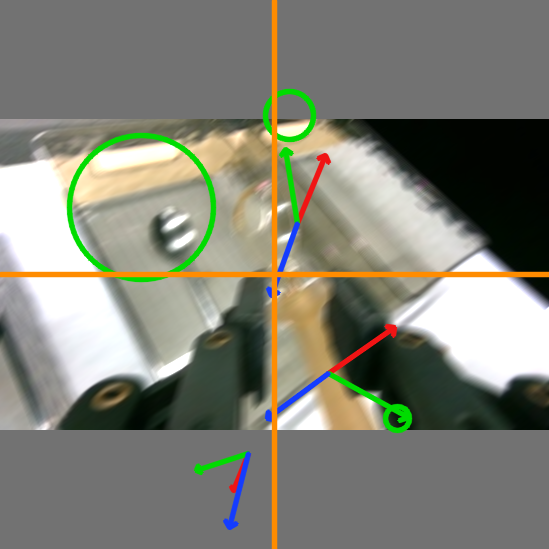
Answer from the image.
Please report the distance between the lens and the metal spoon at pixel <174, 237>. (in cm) 26 centimeters
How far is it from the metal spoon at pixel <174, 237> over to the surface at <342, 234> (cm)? 15 centimeters
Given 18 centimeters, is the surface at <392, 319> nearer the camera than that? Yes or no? No
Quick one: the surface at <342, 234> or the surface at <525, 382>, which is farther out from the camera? The surface at <342, 234>
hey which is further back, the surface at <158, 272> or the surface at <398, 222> The surface at <398, 222>
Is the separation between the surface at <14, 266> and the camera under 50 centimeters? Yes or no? Yes
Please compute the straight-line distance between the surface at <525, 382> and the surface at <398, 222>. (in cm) 34 centimeters
